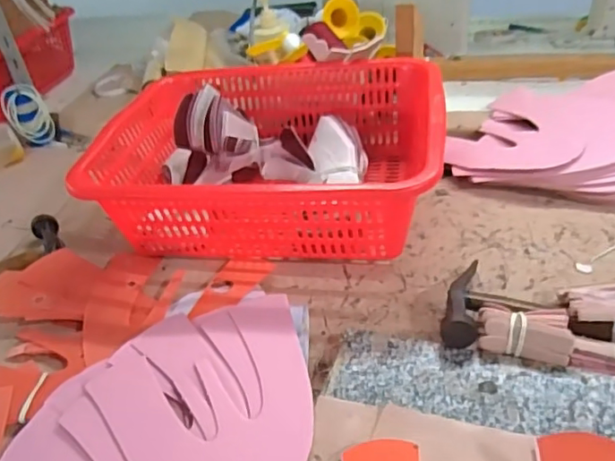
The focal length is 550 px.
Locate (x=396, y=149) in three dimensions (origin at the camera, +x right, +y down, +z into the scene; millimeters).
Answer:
(131, -118, 821)

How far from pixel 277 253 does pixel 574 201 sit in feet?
1.239

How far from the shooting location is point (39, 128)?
94.5 cm

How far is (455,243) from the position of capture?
667mm

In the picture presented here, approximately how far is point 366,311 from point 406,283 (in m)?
0.062

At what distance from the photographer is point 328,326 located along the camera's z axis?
58.7 cm

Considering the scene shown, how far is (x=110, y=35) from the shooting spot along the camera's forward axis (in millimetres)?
1701

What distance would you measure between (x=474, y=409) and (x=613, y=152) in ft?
1.333

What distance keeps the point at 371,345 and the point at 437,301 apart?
106mm

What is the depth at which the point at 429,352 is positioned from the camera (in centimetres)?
52.4

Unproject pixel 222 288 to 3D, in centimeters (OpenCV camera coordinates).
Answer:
(-9.5, 6.6, 61.8)

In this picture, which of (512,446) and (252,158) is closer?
(512,446)

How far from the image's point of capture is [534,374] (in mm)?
489

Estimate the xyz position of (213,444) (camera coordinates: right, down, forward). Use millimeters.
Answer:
(-79, 181, 461)

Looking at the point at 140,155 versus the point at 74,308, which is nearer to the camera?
the point at 74,308

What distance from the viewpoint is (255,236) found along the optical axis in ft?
2.119

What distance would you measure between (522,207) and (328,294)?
0.280 meters

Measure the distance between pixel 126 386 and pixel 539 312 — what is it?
398 mm

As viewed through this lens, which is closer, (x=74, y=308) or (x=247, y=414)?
(x=247, y=414)

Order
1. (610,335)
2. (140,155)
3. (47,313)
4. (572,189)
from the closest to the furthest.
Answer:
(610,335) < (47,313) < (572,189) < (140,155)

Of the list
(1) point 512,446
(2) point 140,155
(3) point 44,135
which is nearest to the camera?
(1) point 512,446

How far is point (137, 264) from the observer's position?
0.685 metres

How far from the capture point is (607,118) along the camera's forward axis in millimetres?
730
